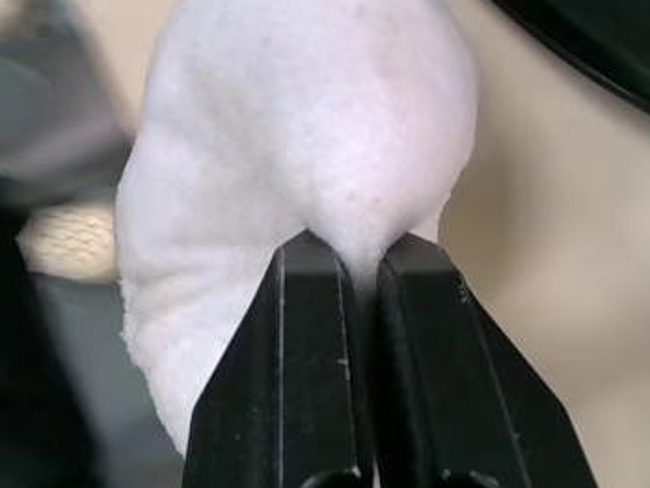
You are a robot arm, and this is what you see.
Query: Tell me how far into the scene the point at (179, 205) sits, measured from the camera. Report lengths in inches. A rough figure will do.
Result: Somewhere near 5in.
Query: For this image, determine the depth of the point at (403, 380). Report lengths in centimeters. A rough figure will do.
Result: The depth is 7cm.
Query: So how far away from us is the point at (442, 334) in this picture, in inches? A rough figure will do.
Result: It's roughly 3in from the lens.
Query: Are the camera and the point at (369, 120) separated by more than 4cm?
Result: Yes.
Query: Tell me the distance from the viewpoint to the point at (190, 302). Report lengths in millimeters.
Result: It's about 118mm away.
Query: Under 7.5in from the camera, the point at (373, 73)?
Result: Yes.
